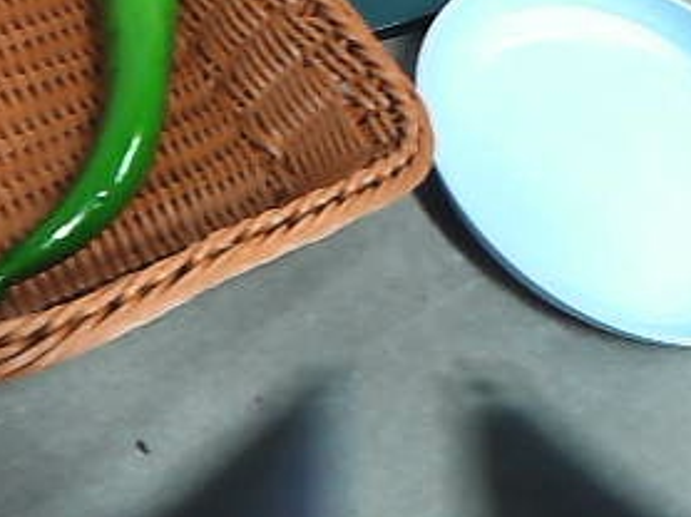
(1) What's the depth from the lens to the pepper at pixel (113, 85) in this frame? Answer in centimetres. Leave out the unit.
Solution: 40.1
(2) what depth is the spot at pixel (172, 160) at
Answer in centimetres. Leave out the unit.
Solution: 42.3
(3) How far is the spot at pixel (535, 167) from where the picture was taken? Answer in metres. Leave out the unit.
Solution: 0.481
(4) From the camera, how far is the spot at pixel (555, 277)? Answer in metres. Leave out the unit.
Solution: 0.451
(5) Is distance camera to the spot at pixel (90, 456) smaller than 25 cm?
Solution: no
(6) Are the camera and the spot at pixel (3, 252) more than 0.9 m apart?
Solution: no
